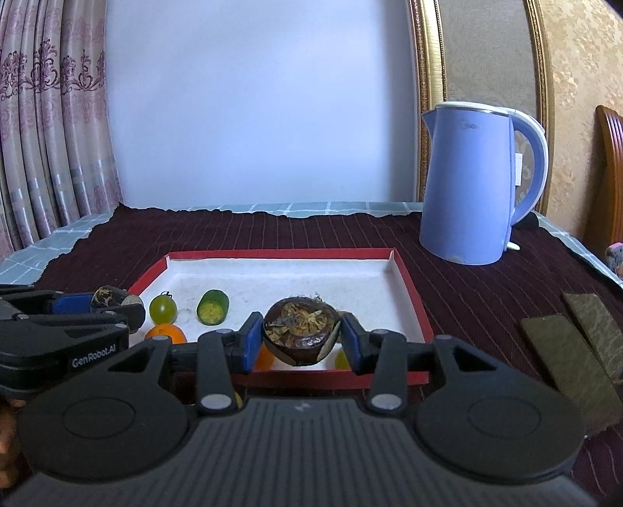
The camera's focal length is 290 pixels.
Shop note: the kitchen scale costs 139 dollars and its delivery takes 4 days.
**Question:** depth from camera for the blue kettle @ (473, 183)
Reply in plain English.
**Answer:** Its depth is about 0.350 m.

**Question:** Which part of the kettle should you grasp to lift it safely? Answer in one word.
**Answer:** Handle

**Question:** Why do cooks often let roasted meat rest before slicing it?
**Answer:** to keep the juices in

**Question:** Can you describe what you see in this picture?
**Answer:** A black gripper holds a round brown object in front of a shallow tray with small produce pieces, with a kettle on the dark cloth and a curtain behind.

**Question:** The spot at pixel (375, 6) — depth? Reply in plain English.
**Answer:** Looks like 0.623 m.

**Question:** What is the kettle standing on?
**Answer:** a dark striped cloth

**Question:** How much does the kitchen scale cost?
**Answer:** The kitchen scale costs 139 dollars.

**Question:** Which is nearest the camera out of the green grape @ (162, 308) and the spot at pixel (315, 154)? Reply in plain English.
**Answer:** The green grape @ (162, 308) sits closer.

